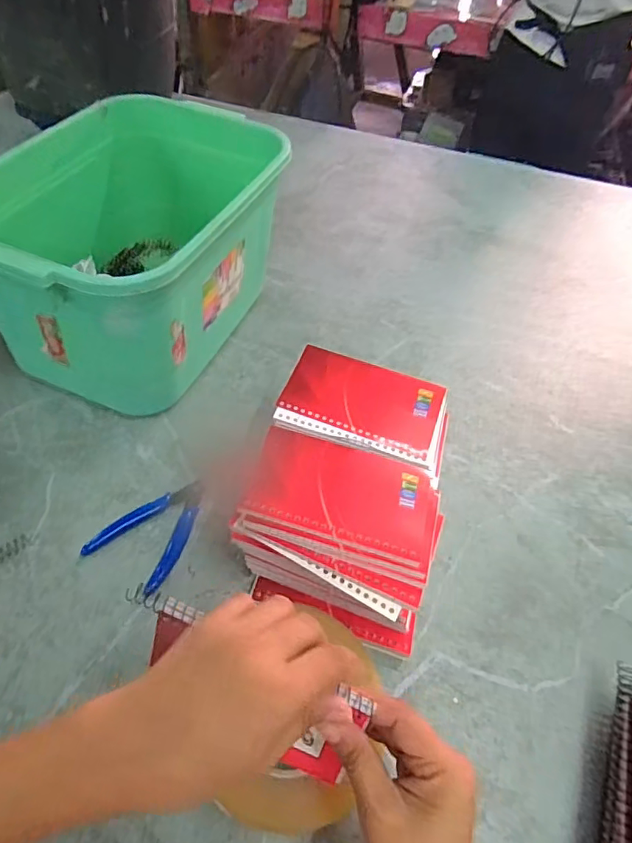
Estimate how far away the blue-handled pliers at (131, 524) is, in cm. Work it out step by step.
Opposite edges: (81, 556), (200, 485)
True size across the line of sight ≈ 12.5 cm
Size in the image = √((200 - 81)² + (556 - 485)²) = 139 px
Focal length ≈ 530 px
Depth = focal length · true size / size in the image = 530 · 12.5 / 139 = 47.7 cm
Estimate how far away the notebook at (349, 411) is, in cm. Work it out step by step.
Opposite edges: (283, 388), (443, 443)
True size across the line of sight ≈ 14.5 cm
Size in the image = √((443 - 283)² + (443 - 388)²) = 169 px
Depth = focal length · true size / size in the image = 530 · 14.5 / 169 = 45.5 cm
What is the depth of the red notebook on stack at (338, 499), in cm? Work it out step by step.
Opposite edges: (251, 471), (436, 524)
True size across the line of sight ≈ 14.2 cm
Size in the image = √((436 - 251)² + (524 - 471)²) = 192 px
Depth = focal length · true size / size in the image = 530 · 14.2 / 192 = 39.2 cm
